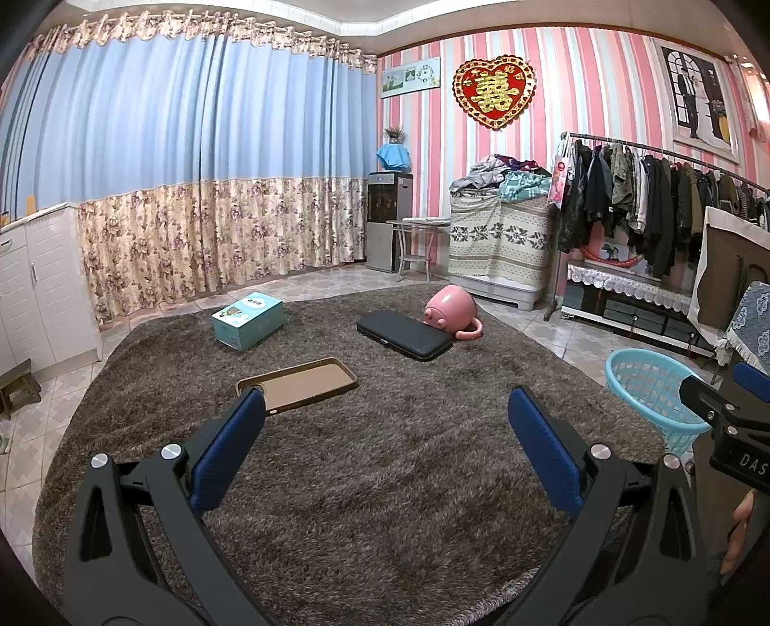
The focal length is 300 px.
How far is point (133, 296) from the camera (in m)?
1.669
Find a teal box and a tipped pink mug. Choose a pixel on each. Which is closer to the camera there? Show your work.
Teal box: at (248, 319), depth ≈ 42.8 cm
Tipped pink mug: at (452, 311), depth ≈ 47.2 cm
Compare the depths: 42.8 < 47.2
Answer: teal box
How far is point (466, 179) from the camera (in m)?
2.048
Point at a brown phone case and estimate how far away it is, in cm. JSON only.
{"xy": [301, 383], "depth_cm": 36.1}
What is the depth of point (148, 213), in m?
1.618
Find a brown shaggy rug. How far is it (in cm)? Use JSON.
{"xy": [361, 458], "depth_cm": 25.0}
